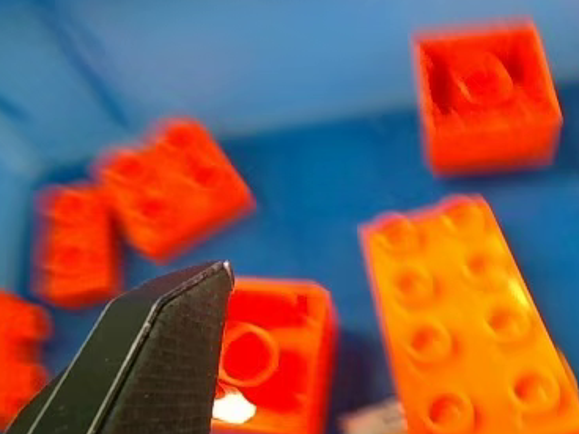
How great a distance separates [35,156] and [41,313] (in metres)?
0.050

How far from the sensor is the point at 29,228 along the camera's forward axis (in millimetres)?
186

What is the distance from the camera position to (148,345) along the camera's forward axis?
72 millimetres

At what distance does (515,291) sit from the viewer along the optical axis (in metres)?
0.130

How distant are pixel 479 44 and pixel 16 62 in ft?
0.394

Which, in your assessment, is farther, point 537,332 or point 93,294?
point 93,294

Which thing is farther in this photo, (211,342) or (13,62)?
(13,62)

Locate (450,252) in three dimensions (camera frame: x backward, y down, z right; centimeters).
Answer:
(-14.0, 0.8, 3.7)

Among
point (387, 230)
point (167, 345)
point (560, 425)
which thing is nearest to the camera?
point (167, 345)

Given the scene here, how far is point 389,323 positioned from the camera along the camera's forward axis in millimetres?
132

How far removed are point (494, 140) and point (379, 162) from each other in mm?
34

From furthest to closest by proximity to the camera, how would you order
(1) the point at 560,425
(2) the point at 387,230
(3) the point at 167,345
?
(2) the point at 387,230 → (1) the point at 560,425 → (3) the point at 167,345

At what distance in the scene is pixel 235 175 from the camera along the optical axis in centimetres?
17.3

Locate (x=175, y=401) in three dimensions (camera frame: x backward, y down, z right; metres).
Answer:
(-0.077, 0.023, -0.014)

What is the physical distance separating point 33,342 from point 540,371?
0.124 meters

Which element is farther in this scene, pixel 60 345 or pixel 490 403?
pixel 60 345

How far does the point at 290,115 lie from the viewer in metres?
0.183

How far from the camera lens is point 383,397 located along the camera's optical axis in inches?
5.51

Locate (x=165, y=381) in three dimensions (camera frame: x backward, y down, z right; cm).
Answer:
(-7.5, 2.0, -1.5)

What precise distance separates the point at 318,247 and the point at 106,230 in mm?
58

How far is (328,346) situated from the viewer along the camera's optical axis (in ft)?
0.472

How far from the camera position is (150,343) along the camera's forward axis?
0.239 feet
